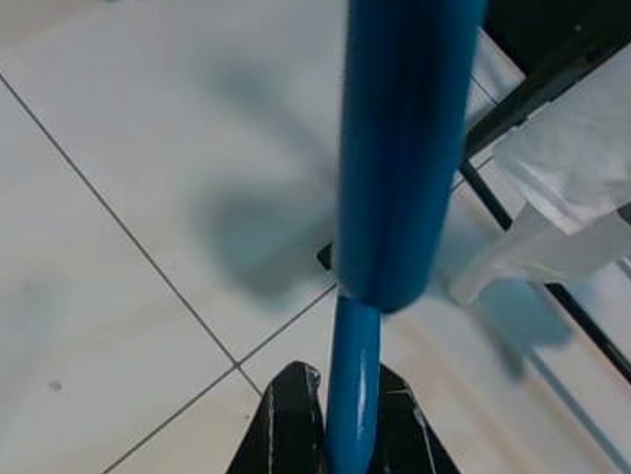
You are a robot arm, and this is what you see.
what depth is the blue bar seen at 351,391 at
I need it in millimetres. Answer: 77 millimeters.
I need the actual distance from the blue bar seen at 351,391 to the surface at 149,10, not the on-screen one. I need it in millimetres. Answer: 892 millimeters.
Camera-to-surface at 535,378 range (millimetres)? Answer: 854 millimeters.
Find the distance between the surface at 354,125 and the camera. I need it in millimetres. Answer: 67 millimeters.
From the surface at 146,205, how far is the surface at 245,243 (millimetres)? Answer: 124 millimeters.
